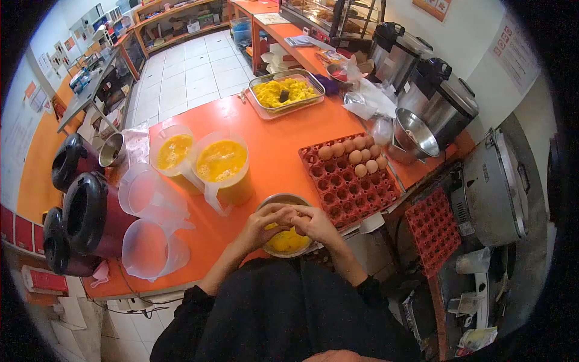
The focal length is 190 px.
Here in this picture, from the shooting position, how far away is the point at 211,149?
418mm

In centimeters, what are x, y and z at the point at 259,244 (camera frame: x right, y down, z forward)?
(-4.5, 14.3, 39.7)

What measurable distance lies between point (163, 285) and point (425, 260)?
0.94m

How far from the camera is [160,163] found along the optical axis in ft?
1.30

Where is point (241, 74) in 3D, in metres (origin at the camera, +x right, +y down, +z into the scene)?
(-0.486, -1.356, 2.065)

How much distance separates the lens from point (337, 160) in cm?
59.1

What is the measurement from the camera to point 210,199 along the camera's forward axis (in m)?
0.36

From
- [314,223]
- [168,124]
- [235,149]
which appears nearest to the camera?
[314,223]

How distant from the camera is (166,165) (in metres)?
0.40

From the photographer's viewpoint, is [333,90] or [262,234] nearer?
[262,234]

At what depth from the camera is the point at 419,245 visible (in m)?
0.50

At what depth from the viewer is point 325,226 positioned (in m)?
0.38

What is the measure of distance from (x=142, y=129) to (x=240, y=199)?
59.2 centimetres

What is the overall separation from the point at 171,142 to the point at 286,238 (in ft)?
1.37

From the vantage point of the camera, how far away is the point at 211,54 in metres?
2.35

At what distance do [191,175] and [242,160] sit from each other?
0.12m

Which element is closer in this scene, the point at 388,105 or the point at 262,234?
the point at 262,234

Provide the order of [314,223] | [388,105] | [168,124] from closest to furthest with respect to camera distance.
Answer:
1. [314,223]
2. [388,105]
3. [168,124]

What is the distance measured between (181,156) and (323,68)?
92.0cm

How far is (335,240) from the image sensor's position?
35.7 centimetres

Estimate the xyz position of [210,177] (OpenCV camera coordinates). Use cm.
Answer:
(-15.3, -0.7, 39.6)

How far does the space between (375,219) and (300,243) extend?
287 mm
